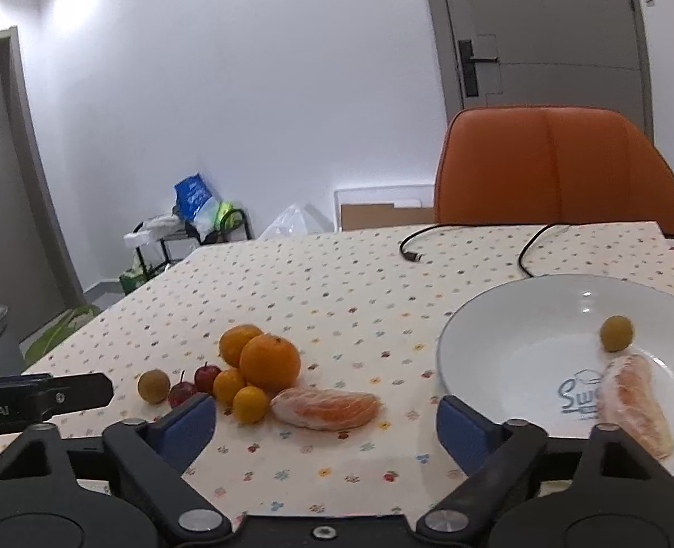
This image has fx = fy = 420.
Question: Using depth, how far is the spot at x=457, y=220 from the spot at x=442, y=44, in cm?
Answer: 122.7 cm

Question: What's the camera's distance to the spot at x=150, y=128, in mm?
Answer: 2055 mm

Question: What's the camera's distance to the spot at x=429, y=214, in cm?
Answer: 171.0 cm

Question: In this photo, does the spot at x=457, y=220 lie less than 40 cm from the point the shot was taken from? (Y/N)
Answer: N

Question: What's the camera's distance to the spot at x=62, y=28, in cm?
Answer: 194.3 cm

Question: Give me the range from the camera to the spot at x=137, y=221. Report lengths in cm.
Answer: 234.6 cm

